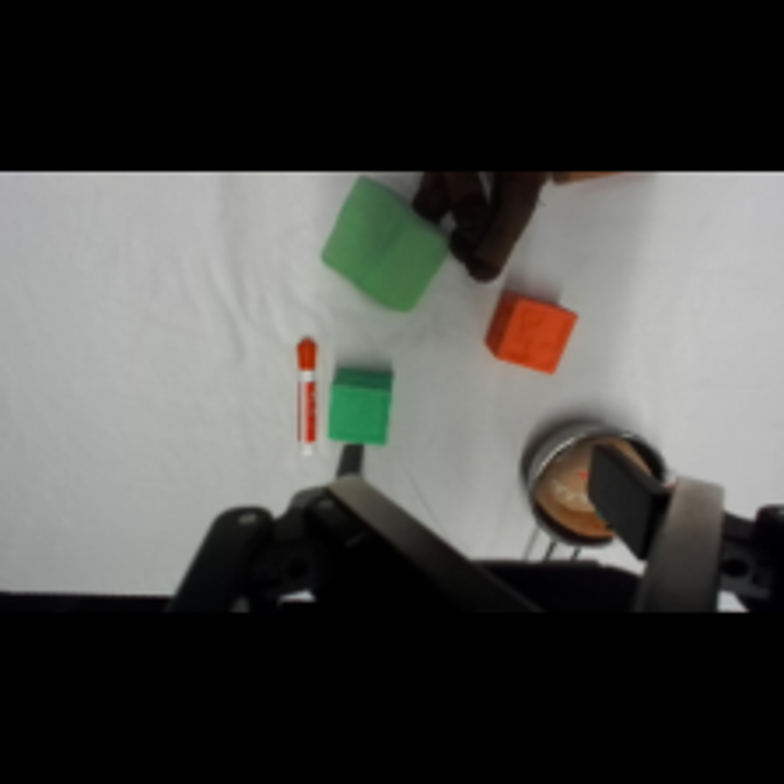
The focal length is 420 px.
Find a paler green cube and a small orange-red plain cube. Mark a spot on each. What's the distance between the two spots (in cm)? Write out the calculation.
Paler green cube: pixel (379, 243), depth ≈ 34.6 cm
Small orange-red plain cube: pixel (530, 334), depth ≈ 36.5 cm
Gap across the image ≈ 14.8 cm
Depth gap = 36.5 - 34.6 = 1.9 cm
Straight-line distance = sqrt(gap across the image^2 + depth gap^2) = sqrt(14.8^2 + 1.9^2) = 14.9 cm
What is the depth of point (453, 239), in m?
0.370
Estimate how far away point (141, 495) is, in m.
0.482
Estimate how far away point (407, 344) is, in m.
0.419
